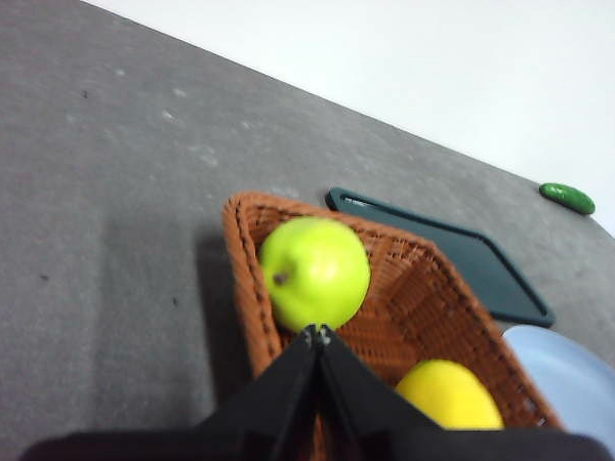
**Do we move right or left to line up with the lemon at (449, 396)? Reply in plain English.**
The side of the gripper that the lemon at (449, 396) is on is the right.

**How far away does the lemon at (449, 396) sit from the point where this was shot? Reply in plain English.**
The estimated depth of the lemon at (449, 396) from the camera is 9.9 inches.

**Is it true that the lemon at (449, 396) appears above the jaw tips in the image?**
No.

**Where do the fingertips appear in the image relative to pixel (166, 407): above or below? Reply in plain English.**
The fingertips appear above pixel (166, 407) in the image.

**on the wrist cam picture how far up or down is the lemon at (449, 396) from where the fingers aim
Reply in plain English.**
Viewed through the wrist-mounted camera, the lemon at (449, 396) is displaced vertically from the gripper's boresight by 3.6 inches down.

